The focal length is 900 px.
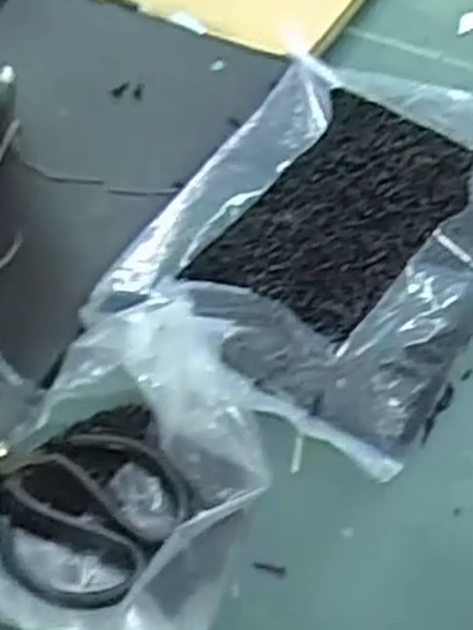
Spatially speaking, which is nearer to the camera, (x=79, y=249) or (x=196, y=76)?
(x=79, y=249)

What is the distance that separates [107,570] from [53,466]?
69 millimetres

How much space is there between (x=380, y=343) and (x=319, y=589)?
0.487 ft

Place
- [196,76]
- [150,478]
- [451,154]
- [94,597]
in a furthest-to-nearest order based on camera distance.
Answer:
1. [196,76]
2. [451,154]
3. [150,478]
4. [94,597]

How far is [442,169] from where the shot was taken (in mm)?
605

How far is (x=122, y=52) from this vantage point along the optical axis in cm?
69.6

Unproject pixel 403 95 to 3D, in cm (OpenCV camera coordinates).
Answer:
(12.0, -15.7, 64.8)

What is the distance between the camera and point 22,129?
68.0 centimetres

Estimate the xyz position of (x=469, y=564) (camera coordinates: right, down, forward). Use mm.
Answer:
(125, 134, 471)

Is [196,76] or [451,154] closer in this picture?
[451,154]

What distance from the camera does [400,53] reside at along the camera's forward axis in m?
0.704

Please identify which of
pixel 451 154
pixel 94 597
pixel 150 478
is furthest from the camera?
pixel 451 154

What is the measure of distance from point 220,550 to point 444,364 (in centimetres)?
17.4

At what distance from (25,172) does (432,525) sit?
37.2 cm

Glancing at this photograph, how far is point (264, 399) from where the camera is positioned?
526mm

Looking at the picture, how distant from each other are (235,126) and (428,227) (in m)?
0.165

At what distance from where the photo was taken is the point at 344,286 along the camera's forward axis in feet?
1.880

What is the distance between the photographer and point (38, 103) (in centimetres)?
68.4

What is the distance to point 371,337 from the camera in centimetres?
53.5

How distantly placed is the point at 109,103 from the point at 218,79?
0.277 ft

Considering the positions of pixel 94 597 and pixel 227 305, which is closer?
pixel 94 597

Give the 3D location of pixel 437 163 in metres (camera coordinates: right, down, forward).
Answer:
(0.136, -0.102, 0.606)

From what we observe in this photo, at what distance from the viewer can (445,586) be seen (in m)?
0.467
